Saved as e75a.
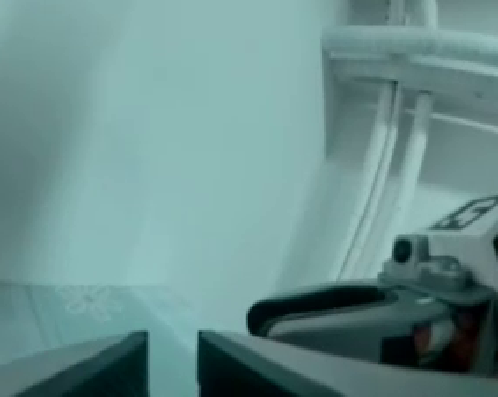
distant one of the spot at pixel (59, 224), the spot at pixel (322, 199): The spot at pixel (322, 199)
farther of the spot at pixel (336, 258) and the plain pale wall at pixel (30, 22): The spot at pixel (336, 258)
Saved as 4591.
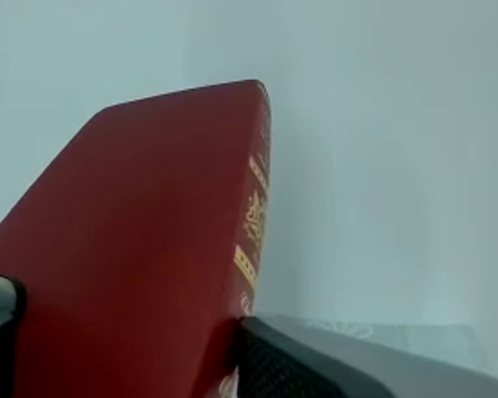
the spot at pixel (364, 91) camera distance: 0.55m
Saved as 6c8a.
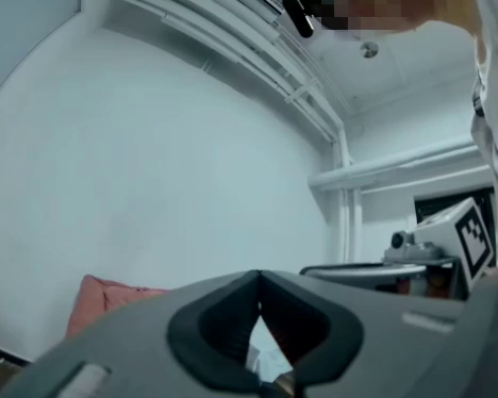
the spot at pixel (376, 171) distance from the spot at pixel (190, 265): 1.89m
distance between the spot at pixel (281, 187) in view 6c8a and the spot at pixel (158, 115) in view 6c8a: 1.32m
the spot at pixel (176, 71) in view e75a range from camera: 0.61m
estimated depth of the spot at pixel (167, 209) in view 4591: 0.14m
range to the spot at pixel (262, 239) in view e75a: 1.27m
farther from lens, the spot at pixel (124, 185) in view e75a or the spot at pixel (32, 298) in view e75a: The spot at pixel (124, 185) in view e75a
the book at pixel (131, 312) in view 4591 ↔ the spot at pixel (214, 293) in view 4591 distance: 0.04m
